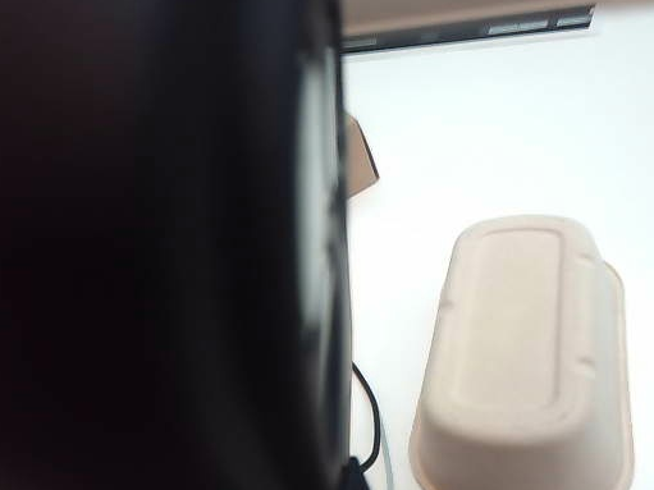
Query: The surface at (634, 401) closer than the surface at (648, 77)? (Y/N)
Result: Y
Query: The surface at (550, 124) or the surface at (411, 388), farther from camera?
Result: the surface at (550, 124)
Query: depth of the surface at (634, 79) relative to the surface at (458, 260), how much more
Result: 6.3 inches
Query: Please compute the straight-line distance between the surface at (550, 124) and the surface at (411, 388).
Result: 11.0 inches
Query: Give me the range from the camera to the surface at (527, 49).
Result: 23.9 inches
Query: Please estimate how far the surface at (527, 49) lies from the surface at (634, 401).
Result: 16.8 inches
